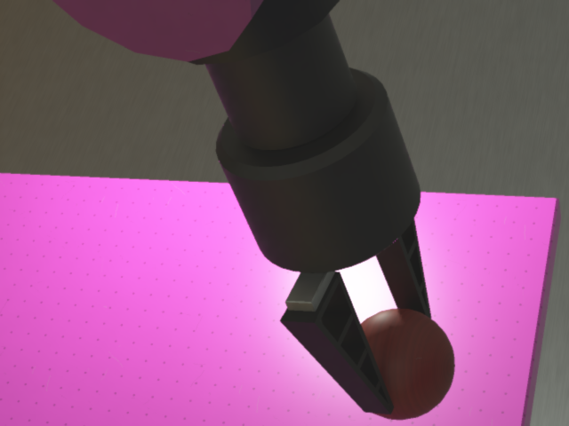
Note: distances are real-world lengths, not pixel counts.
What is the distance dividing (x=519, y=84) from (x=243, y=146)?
5.274ft

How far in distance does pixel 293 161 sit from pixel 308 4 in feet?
0.241

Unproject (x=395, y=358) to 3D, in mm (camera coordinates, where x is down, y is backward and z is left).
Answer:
(71, -670, -54)

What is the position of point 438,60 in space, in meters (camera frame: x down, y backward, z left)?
(-0.247, -2.221, -0.250)

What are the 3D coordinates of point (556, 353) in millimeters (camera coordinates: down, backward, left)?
(188, -1822, -362)

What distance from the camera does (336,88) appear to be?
0.574 metres

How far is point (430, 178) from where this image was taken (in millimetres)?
2065

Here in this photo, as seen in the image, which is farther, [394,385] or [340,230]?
[394,385]

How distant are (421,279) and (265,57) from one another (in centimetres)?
19.6

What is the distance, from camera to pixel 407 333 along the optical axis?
675 mm

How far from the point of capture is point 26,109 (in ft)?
7.763

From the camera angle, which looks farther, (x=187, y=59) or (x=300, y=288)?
(x=300, y=288)

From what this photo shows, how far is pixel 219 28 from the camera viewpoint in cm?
50.7

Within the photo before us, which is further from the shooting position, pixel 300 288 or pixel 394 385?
pixel 394 385

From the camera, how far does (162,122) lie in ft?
7.449

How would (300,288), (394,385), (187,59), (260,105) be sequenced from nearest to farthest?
(187,59)
(260,105)
(300,288)
(394,385)

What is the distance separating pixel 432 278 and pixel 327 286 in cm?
50.4

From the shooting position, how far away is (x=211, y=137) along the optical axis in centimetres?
222.4

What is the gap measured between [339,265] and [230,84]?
0.097 meters

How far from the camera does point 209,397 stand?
1082 mm

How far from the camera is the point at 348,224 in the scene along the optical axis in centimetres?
59.2

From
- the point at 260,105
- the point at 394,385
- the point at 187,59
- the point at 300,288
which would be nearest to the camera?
the point at 187,59

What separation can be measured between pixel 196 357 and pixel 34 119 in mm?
1317
